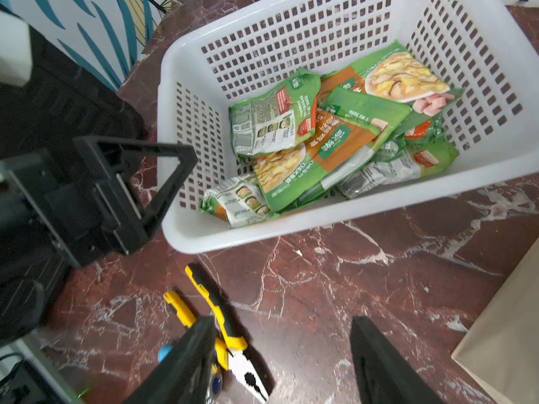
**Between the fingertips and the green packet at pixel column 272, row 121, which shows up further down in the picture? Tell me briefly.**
In the picture, the fingertips appear further down.

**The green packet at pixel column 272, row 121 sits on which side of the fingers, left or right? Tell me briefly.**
Left, no doubt.

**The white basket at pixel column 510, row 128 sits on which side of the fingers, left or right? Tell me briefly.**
Right, no doubt.

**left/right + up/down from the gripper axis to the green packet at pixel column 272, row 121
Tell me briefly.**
You'd move 1.6 cm left and 3.5 cm up.

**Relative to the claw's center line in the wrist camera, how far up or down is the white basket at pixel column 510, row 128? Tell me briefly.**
Shift 5.1 cm up to line up.

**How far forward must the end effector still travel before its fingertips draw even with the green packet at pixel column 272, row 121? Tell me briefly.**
Looks like 27.5 cm.

